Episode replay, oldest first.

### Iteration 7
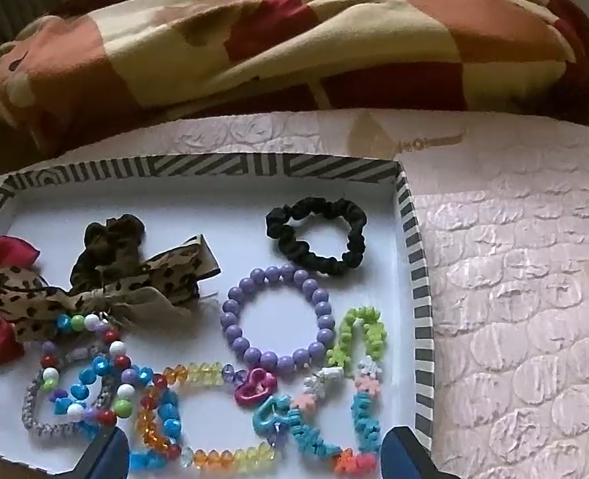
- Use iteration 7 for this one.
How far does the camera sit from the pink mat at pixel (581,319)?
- approx. 23.0 centimetres

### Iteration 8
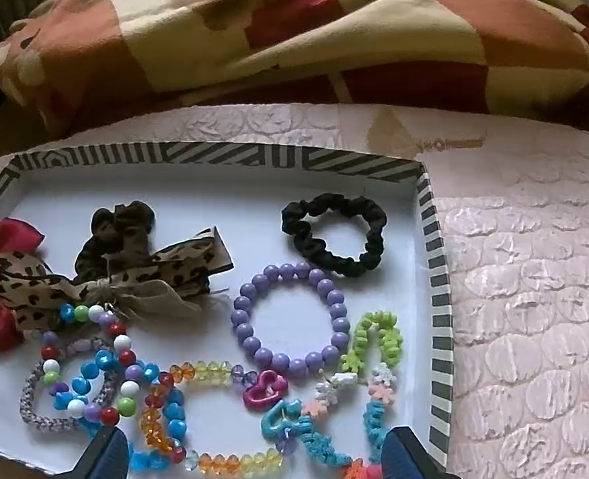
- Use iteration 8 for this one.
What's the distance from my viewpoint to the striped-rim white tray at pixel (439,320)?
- approx. 19.2 centimetres
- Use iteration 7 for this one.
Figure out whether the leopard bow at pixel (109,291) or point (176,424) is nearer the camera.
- point (176,424)
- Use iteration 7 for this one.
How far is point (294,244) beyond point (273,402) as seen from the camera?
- approx. 6.6 centimetres
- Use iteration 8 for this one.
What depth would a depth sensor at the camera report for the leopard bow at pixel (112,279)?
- approx. 21.7 centimetres
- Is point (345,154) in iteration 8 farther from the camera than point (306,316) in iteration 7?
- yes
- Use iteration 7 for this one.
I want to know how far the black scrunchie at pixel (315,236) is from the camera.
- approx. 27.3 centimetres
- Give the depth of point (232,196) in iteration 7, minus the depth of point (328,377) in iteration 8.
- 9.8 centimetres
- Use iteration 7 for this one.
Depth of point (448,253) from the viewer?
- approx. 26.7 centimetres
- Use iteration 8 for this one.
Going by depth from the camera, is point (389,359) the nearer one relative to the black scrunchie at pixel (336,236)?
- yes
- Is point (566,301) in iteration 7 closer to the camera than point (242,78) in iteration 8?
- yes
